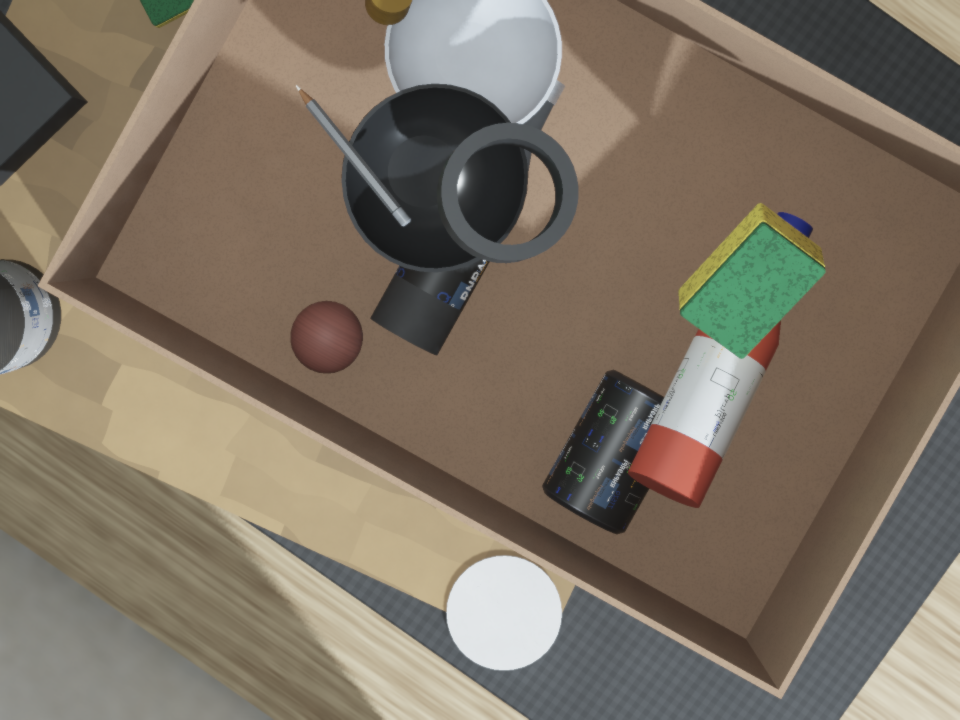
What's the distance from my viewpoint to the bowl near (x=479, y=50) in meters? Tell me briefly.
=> About 1.90 metres from the camera.
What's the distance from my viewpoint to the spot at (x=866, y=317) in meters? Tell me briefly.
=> About 1.94 metres from the camera.
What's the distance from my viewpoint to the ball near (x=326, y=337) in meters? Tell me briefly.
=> About 1.88 metres from the camera.
